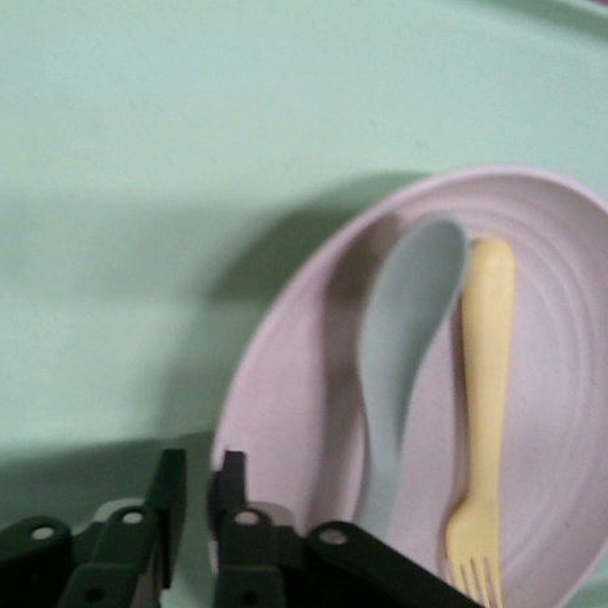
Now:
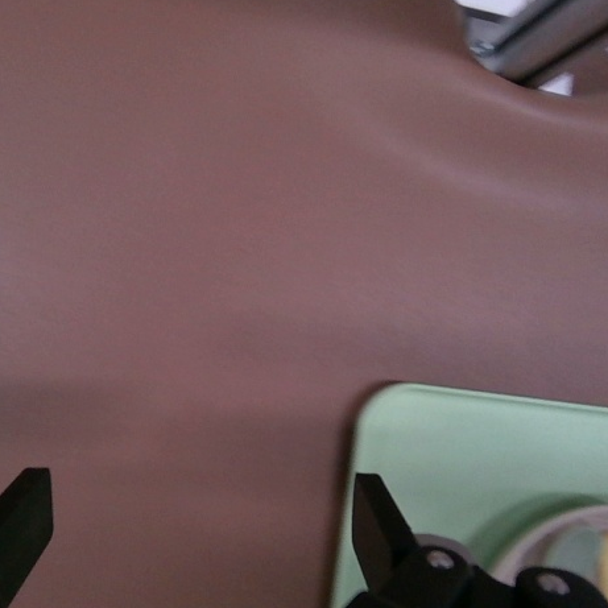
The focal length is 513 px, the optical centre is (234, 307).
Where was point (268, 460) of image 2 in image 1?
out of view
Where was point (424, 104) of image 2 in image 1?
out of view
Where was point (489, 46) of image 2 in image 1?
out of view
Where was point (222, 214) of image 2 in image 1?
out of view
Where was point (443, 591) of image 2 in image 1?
on the gripper
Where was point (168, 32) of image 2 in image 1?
out of view
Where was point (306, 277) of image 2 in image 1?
out of view
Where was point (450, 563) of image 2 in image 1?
on the gripper
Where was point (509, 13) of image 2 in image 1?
out of view
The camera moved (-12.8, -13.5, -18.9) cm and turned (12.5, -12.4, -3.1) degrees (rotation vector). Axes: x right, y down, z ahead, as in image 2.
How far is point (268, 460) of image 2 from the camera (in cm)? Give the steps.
Same point in image 1: out of view, so can't triangulate
Depth by eye: about 32.5 cm
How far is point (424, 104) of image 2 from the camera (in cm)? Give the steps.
Same point in image 1: out of view, so can't triangulate
Depth by eye: about 34.2 cm
